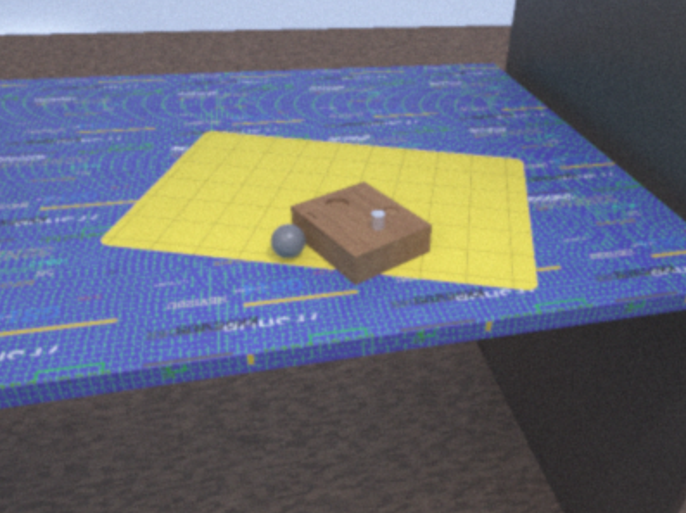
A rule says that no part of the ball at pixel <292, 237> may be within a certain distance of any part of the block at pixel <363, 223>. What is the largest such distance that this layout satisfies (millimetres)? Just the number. 9
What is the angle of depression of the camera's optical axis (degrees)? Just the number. 35
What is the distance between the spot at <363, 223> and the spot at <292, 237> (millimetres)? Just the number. 89
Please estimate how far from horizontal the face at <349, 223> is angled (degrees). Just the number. 0
